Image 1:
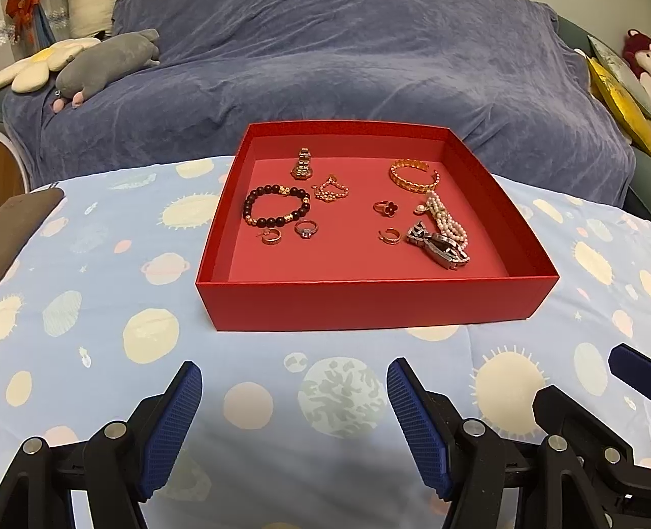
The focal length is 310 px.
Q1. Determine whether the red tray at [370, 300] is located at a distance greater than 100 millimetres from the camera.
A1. yes

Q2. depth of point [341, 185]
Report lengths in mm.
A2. 323 millimetres

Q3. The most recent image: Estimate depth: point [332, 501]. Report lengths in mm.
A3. 129 millimetres

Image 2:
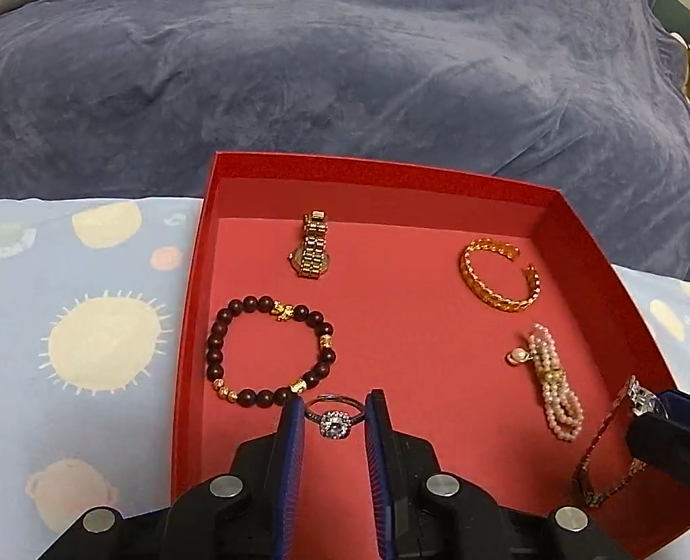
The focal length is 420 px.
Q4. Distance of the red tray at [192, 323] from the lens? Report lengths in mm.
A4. 156 millimetres

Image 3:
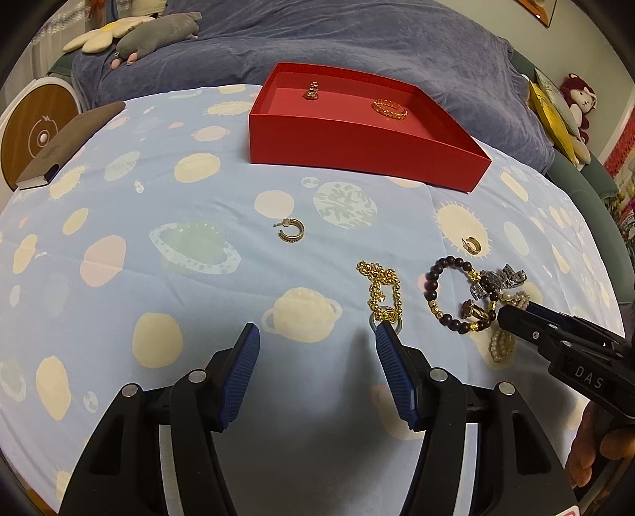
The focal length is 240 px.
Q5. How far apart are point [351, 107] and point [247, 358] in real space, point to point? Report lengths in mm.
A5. 354 millimetres

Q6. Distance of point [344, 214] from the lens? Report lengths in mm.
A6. 183 millimetres

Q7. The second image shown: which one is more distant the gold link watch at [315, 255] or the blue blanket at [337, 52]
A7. the blue blanket

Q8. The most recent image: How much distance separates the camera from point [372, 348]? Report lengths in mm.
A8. 132 millimetres

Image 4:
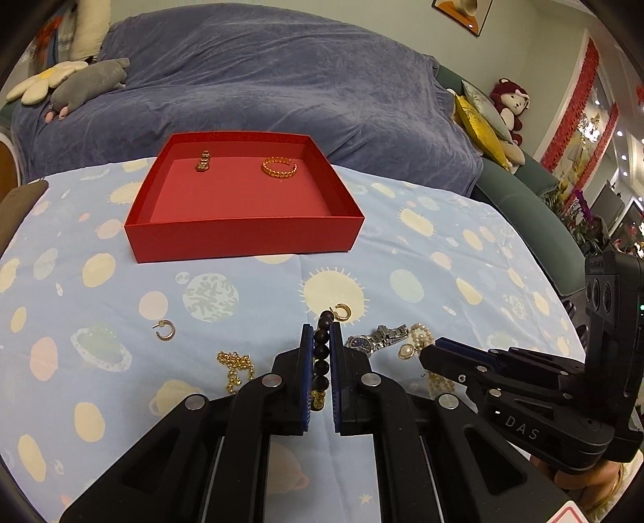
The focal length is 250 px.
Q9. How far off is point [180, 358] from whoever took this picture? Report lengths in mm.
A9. 162 millimetres

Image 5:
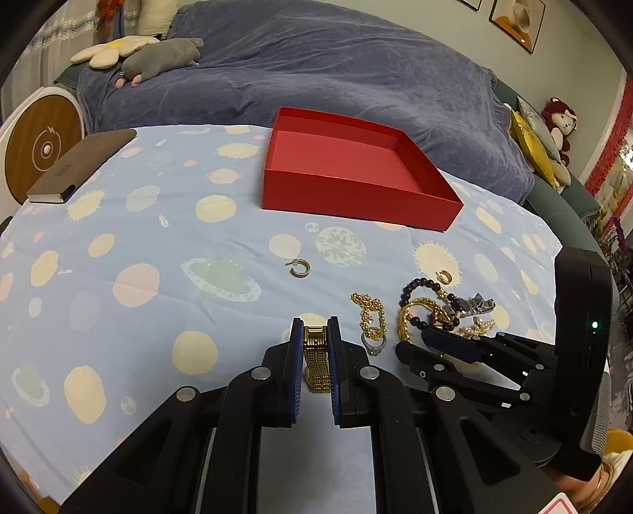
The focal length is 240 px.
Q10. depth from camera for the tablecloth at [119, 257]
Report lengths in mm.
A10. 176 millimetres

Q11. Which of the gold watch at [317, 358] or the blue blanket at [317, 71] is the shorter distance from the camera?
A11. the gold watch

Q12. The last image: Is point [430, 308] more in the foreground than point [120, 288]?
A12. no

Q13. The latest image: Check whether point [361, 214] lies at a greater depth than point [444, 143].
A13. no

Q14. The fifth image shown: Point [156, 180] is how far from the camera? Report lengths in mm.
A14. 250 millimetres

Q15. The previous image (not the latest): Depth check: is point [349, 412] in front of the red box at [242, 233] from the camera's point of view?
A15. yes

